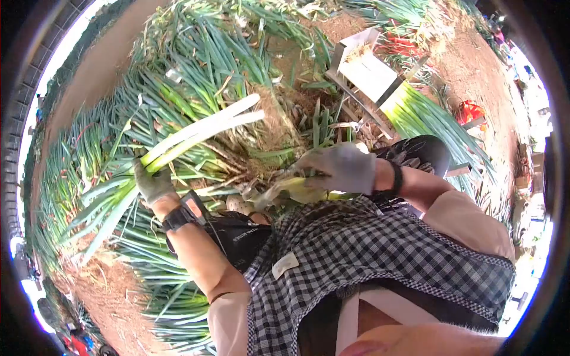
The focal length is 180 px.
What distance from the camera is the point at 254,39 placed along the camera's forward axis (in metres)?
0.894

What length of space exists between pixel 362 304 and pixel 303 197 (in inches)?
19.42

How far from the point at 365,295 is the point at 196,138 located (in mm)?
394

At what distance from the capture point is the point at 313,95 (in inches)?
33.63

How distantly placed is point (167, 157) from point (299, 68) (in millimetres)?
843

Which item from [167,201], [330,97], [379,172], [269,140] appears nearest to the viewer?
[379,172]

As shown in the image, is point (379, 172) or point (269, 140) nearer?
point (379, 172)

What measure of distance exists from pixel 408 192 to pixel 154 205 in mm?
481

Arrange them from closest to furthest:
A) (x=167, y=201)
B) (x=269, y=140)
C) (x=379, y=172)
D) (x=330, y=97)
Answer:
(x=379, y=172) < (x=167, y=201) < (x=269, y=140) < (x=330, y=97)

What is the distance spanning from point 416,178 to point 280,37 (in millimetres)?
1098

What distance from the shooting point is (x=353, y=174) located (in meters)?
0.272

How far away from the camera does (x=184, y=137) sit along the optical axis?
1.101 ft

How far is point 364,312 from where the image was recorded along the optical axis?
0.456 feet

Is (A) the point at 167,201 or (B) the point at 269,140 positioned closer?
(A) the point at 167,201

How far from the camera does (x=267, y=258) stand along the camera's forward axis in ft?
1.292

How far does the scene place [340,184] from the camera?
0.934 ft

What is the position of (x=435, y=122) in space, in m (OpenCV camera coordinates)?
(0.677, -0.240, 0.546)

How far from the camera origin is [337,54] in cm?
55.8

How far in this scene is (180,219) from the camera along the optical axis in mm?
315

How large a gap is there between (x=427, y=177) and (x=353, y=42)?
66.8 centimetres

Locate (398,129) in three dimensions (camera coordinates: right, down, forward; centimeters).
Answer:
(47.3, -19.2, 59.8)

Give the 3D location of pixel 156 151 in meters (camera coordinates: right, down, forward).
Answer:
(-0.264, -0.055, 0.322)
